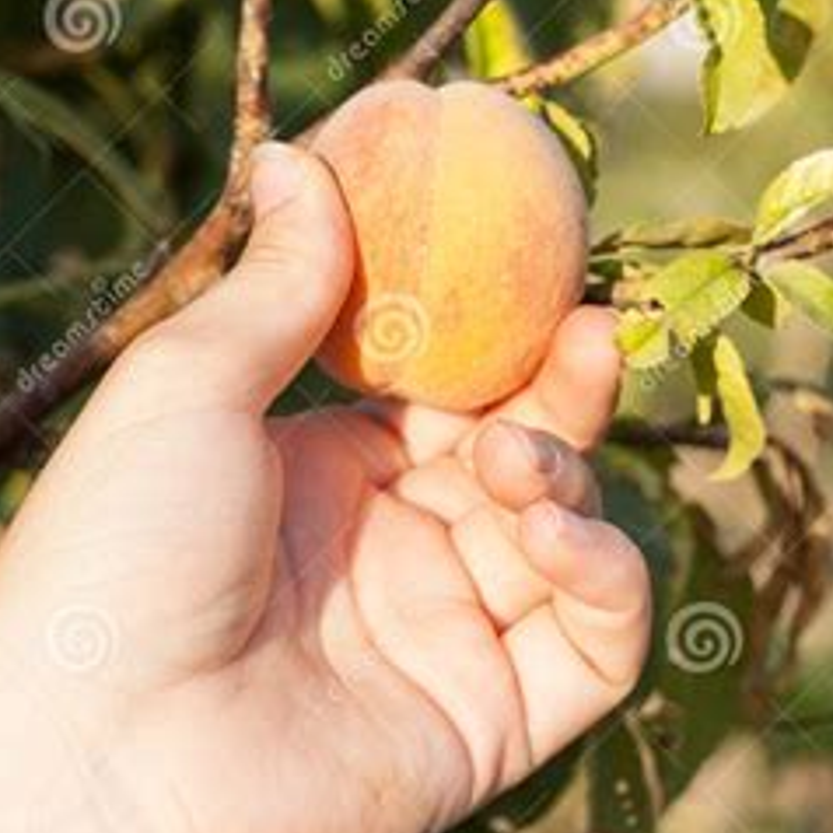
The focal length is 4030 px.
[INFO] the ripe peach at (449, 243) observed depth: 0.77 m
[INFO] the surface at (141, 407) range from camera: 0.77 m
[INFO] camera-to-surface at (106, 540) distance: 0.77 m
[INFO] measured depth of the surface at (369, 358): 0.79 m
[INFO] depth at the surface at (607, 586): 0.80 m
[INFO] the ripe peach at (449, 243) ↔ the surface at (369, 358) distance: 0.03 m
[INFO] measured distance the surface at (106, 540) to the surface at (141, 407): 0.03 m
